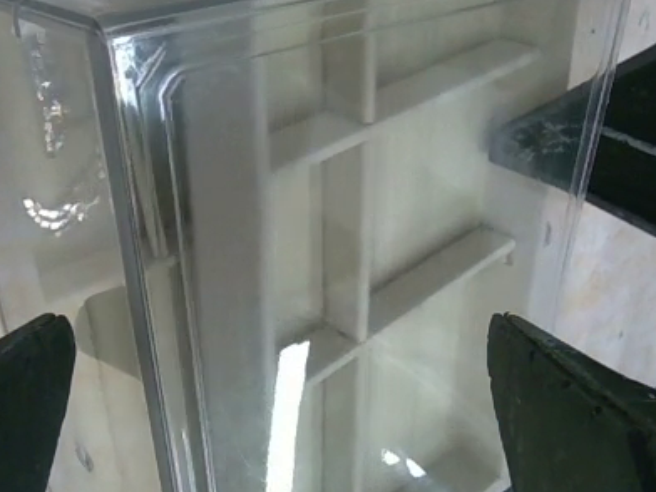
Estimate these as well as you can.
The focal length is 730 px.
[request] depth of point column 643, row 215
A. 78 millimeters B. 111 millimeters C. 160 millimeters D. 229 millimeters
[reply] D.
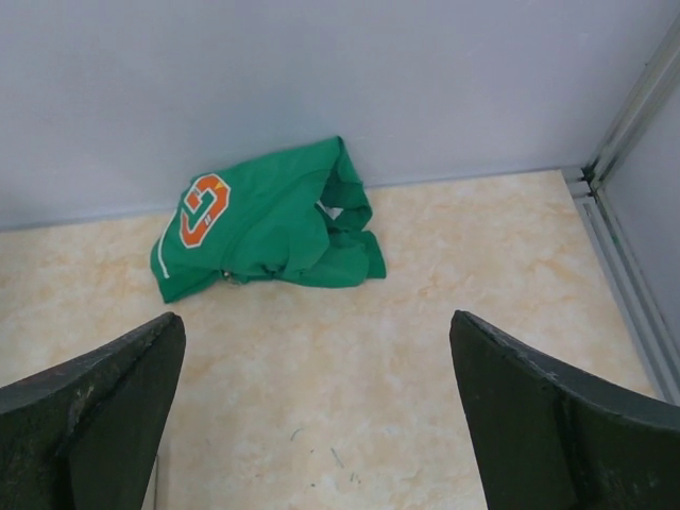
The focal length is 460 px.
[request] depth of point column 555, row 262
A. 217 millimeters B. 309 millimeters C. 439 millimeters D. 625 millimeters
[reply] D.
